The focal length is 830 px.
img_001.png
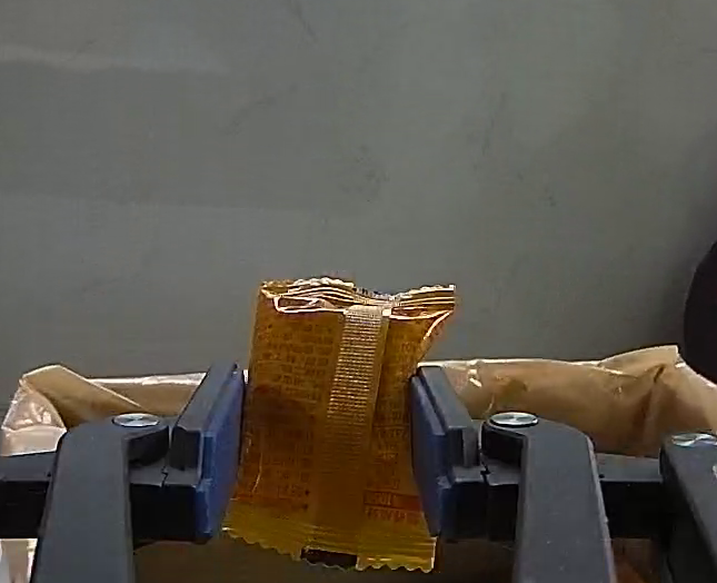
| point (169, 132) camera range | 1.32 m |
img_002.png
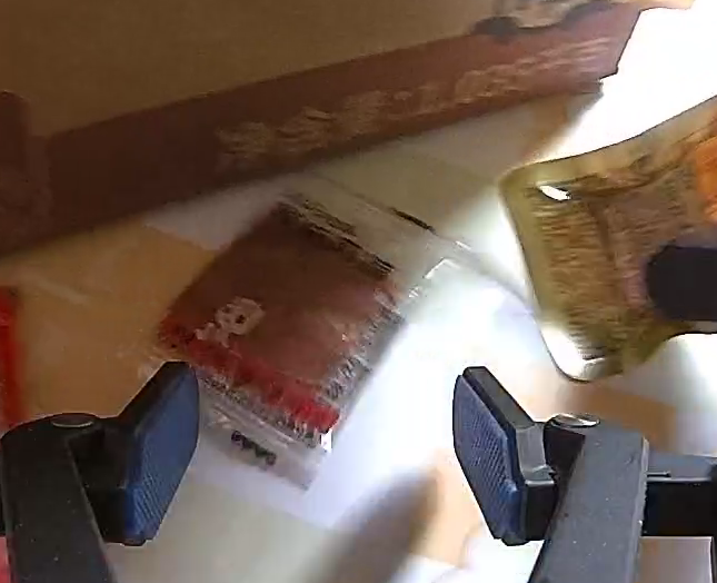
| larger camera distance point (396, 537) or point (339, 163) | point (339, 163) |
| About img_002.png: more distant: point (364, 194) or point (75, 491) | point (364, 194) |
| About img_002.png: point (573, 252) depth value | 0.20 m |
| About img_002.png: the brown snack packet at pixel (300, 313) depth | 0.19 m |
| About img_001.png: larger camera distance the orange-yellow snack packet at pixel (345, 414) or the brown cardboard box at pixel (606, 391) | the brown cardboard box |
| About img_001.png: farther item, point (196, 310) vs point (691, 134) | point (691, 134) |
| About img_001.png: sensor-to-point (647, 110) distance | 1.67 m |
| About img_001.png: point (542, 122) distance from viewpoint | 1.58 m |
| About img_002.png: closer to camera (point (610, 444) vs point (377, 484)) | point (610, 444) |
